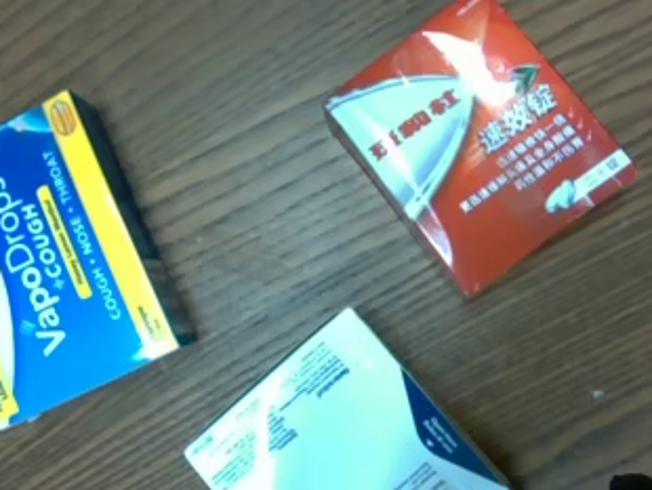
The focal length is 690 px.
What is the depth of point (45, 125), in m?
0.27
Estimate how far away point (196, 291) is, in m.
0.28
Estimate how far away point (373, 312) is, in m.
0.27
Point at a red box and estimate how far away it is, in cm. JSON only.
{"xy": [484, 148], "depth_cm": 23.7}
